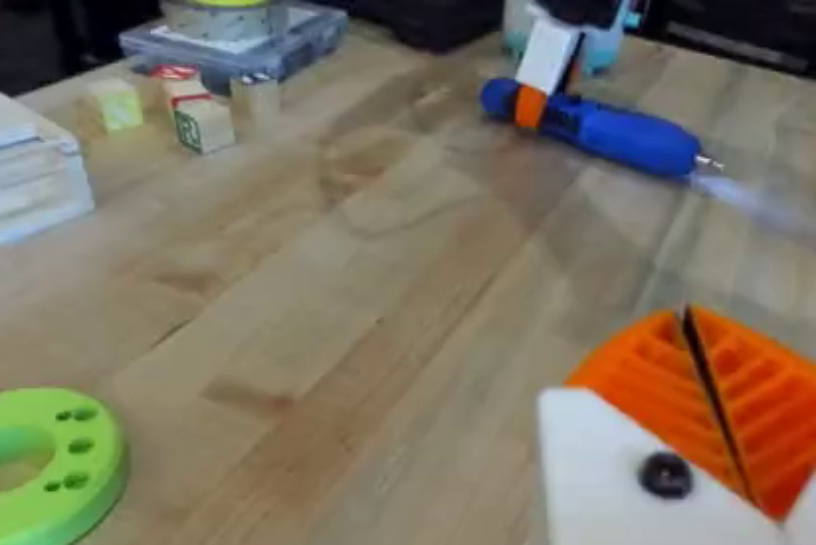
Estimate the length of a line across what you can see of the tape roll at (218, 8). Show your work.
True span ≈ 10.6 cm
Opposite edges: (161, 9), (282, 9)
Apparent span = 282 − 161 = 121 px
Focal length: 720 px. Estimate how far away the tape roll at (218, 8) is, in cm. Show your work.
Distance from the camera = focal length × true span ÷ apparent span = 720 × 10.6 ÷ 121 = 63.1 cm
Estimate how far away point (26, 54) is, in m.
2.720
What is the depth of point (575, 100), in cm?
63.6
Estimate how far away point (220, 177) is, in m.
0.539
